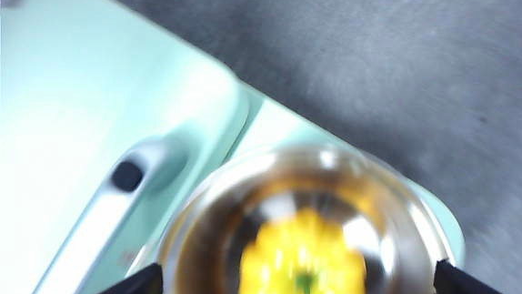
Estimate the straight-line distance from the gripper tips to the pumpkin at (302, 280). In inches, please. Roughly is fine.
5 inches

